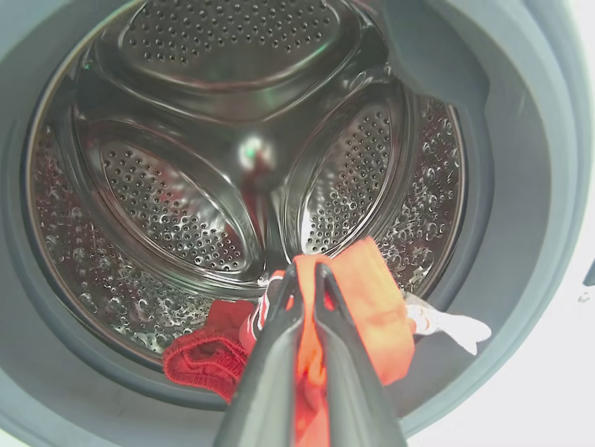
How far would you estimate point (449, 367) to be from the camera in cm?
18.3

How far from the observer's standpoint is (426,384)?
0.189 metres

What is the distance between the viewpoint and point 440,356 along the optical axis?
19.2 centimetres

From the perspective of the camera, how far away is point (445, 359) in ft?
0.619

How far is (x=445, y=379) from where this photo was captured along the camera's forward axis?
7.19 inches
